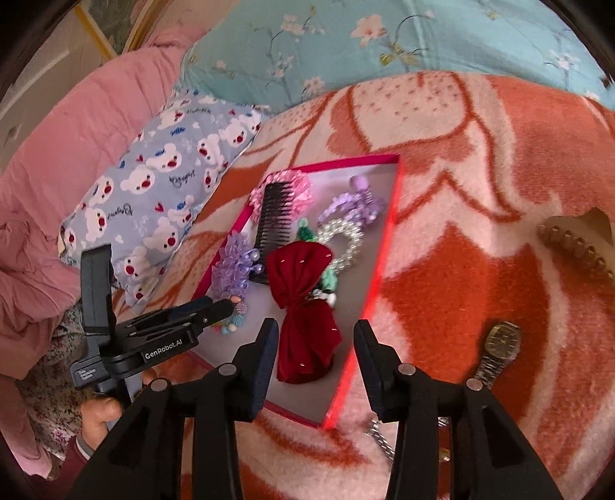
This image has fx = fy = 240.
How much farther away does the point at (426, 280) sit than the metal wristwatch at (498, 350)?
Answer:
around 5.6 cm
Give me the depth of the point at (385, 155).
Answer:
around 25.5 cm
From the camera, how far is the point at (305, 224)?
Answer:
around 23.8 cm
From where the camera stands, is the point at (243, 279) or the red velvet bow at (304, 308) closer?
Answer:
the red velvet bow at (304, 308)
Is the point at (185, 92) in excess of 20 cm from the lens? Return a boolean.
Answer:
true
